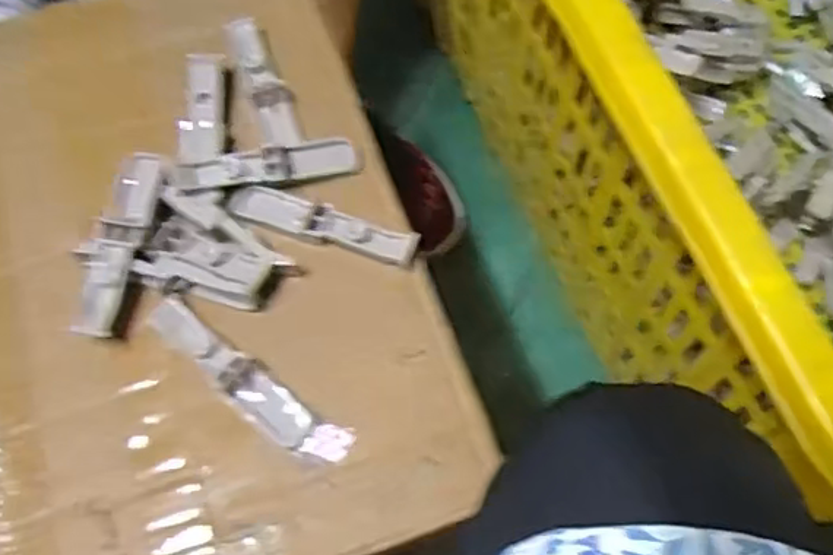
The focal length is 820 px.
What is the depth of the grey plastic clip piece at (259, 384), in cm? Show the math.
Edges: (153, 309), (343, 459)
Real size ≈ 11.8 cm
Size in pixels = √((343 − 153)² + (459 − 309)²) = 242 px
Distance from the camera = focal length × real size ÷ size in pixels = 820 × 11.8 ÷ 242 = 40.0 cm
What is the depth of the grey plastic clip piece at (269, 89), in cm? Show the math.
Edges: (236, 18), (289, 145)
Real size ≈ 7.9 cm
Size in pixels = √((289 − 236)² + (145 − 18)²) = 138 px
Distance from the camera = focal length × real size ÷ size in pixels = 820 × 7.9 ÷ 138 = 46.9 cm
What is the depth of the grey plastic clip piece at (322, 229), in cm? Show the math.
Edges: (229, 196), (415, 250)
Real size ≈ 10.3 cm
Size in pixels = √((415 − 229)² + (250 − 196)²) = 194 px
Distance from the camera = focal length × real size ÷ size in pixels = 820 × 10.3 ÷ 194 = 43.5 cm
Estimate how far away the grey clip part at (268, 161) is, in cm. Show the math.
Edges: (175, 177), (356, 154)
Real size ≈ 9.9 cm
Size in pixels = √((356 − 175)² + (177 − 154)²) = 182 px
Distance from the camera = focal length × real size ÷ size in pixels = 820 × 9.9 ÷ 182 = 44.6 cm
